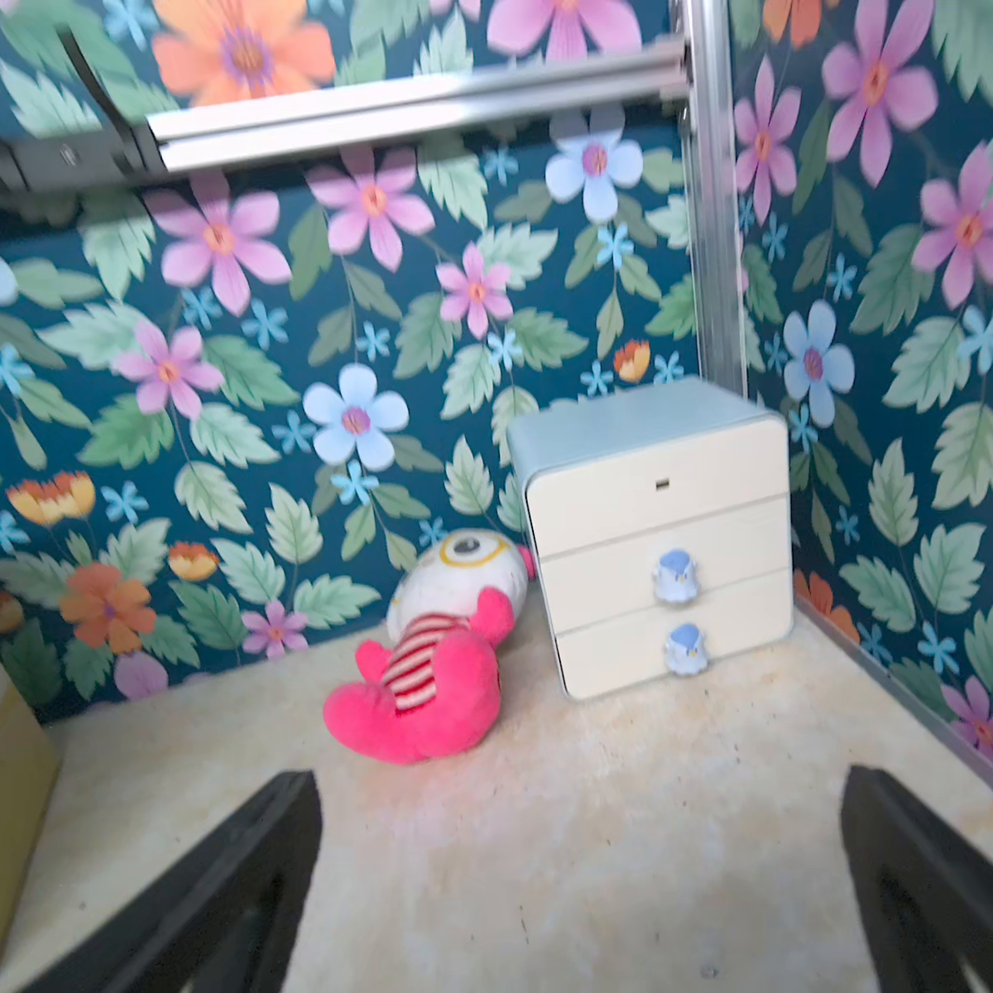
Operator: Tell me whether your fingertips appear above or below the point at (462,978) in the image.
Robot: The fingertips appear above the point at (462,978) in the image.
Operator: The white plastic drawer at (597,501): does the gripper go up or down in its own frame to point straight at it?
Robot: Move down.
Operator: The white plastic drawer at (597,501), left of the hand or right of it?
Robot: right
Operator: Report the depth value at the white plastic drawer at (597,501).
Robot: Close to 35.3 centimeters.
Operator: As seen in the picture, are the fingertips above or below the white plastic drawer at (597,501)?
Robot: The fingertips appear below the white plastic drawer at (597,501) in the picture.
